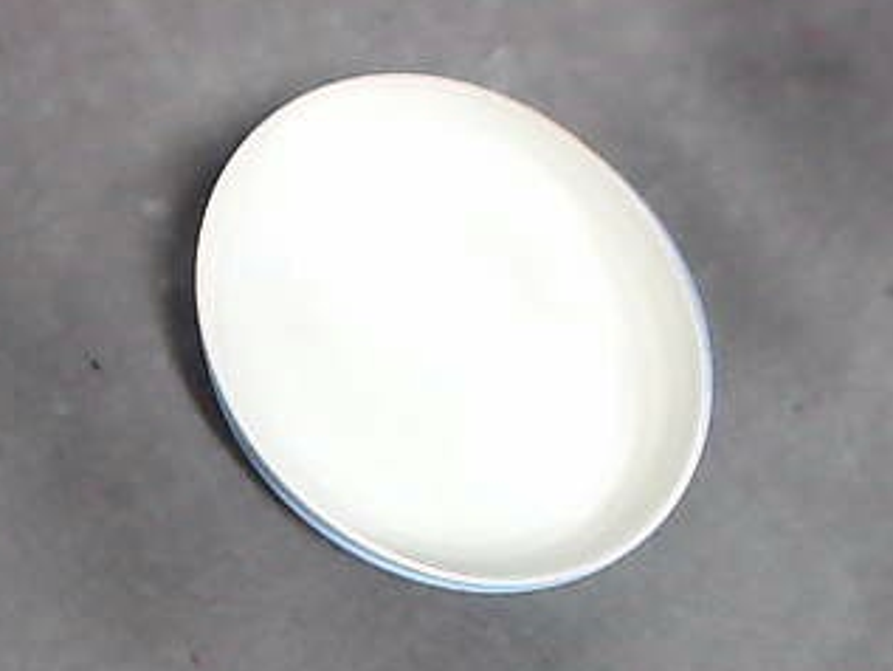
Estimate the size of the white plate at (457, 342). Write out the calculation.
Actual size: about 20.5 cm
Edge pixels: (250, 136), (648, 534)
Apparent size = sqrt((648 - 250)^2 + (534 - 136)^2) = 563 px
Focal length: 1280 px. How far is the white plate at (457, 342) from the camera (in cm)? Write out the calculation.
Distance = focal length * actual size / apparent size = 1280 * 20.5 / 563 = 46.6 cm
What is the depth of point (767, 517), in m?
0.504
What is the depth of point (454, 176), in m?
0.506
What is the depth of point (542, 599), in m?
0.468
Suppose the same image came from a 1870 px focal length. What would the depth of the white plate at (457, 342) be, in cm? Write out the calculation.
Distance = focal length * actual size / apparent size = 1870 * 20.5 / 563 = 68.1 cm
